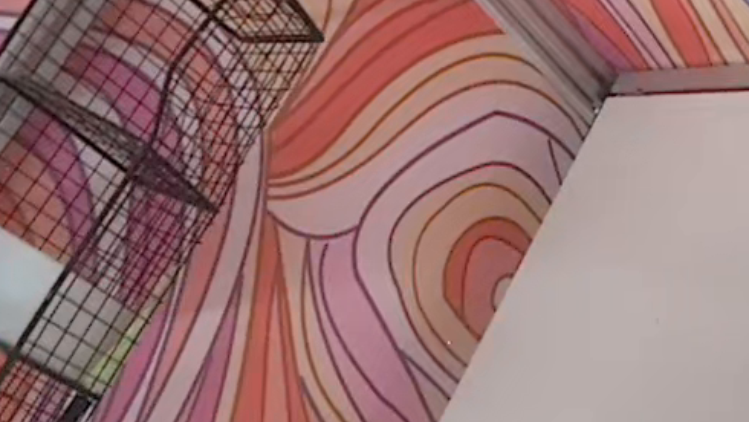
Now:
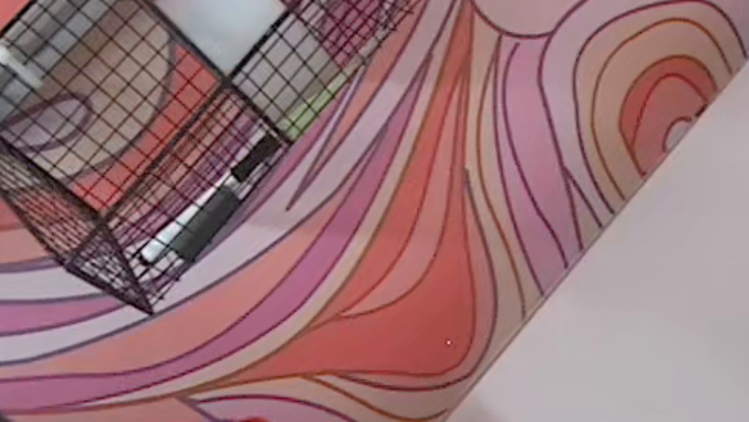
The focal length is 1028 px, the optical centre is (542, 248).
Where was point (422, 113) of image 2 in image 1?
[244, 334]
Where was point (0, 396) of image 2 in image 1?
out of view
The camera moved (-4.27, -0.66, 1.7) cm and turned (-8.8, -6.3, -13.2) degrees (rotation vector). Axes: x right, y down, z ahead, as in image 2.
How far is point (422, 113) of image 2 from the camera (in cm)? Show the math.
In image 1: (244, 334)
Lens distortion: small, but non-square pixels can throw off triangulation
Depth ≈ 77.5 cm
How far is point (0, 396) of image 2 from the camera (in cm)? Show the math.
In image 1: out of view, so can't triangulate
Depth ≈ 69.2 cm
